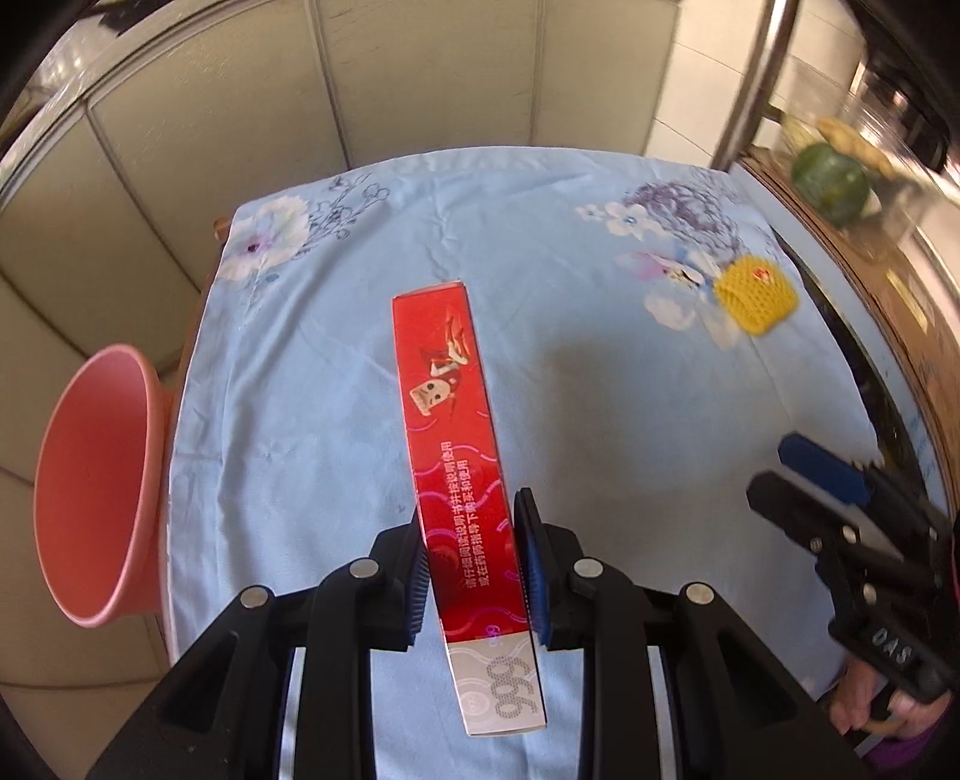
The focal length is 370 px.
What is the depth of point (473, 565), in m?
0.09
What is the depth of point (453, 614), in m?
0.09
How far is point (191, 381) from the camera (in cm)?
18.1
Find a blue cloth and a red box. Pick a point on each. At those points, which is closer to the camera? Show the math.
Blue cloth: pixel (638, 413), depth ≈ 18.1 cm
Red box: pixel (458, 480), depth ≈ 9.5 cm
Depths: 9.5 < 18.1
Closer: red box
